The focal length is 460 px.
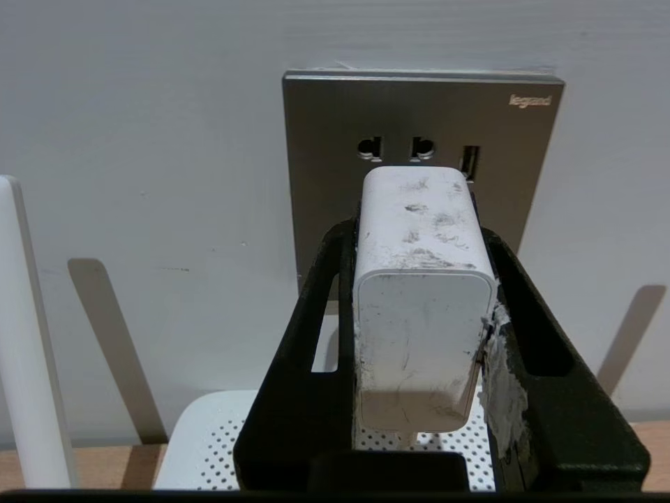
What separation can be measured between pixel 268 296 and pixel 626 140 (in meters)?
0.147

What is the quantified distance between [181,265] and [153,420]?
0.105 metres

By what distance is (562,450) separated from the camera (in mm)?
64

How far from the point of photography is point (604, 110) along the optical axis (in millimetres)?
146

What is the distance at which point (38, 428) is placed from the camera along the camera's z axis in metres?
0.156

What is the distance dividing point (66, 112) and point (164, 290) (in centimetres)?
7.4

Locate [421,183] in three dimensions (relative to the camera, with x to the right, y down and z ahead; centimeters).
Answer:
(2.3, -1.8, 12.0)

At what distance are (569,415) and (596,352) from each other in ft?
0.549

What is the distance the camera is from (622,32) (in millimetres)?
133

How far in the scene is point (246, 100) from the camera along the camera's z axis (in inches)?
5.92

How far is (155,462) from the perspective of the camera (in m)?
0.238

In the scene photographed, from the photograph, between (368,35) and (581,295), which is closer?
(368,35)

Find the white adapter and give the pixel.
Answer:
[422, 315]

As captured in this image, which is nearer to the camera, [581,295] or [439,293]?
[439,293]

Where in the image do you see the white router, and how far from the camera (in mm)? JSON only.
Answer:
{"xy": [206, 441], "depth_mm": 210}

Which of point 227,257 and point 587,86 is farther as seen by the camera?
point 227,257

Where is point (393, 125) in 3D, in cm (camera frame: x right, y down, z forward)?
(1.8, -4.0, 14.5)

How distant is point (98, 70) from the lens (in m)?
0.148

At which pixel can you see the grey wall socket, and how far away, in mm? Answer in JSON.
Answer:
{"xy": [317, 161], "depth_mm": 152}

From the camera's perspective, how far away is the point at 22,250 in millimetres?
144
